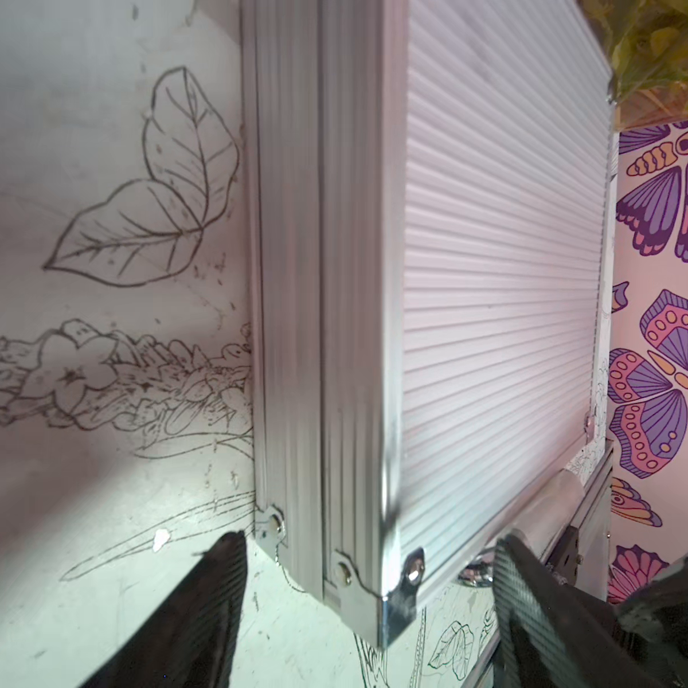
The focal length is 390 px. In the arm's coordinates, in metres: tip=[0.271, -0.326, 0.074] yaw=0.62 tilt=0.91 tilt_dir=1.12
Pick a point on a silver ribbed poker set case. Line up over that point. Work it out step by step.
Silver ribbed poker set case: pixel (427, 132)
Spot straight below the gripper: (363, 549)
Offset right in the image: about 0.010 m
Offset up in the image: about 0.095 m
Image right, in the arm's axes = (cos(yaw), sin(yaw)) = (cos(0.62), sin(0.62)) = (0.814, 0.581)
Image up, in the arm's axes = (-sin(yaw), cos(yaw)) = (-0.581, 0.814)
Move = offset right * image right + offset up * image up = 0.010 * (0.814, 0.581) + 0.095 * (-0.581, 0.814) = (-0.047, 0.083) m
Target = tip + move = (0.271, -0.326) + (-0.047, 0.083) = (0.224, -0.243) m
Distance to move = sqrt((-0.047)^2 + 0.083^2) = 0.095 m
Lined up to begin with (within 0.02 m)? 0.095 >= 0.02, so no
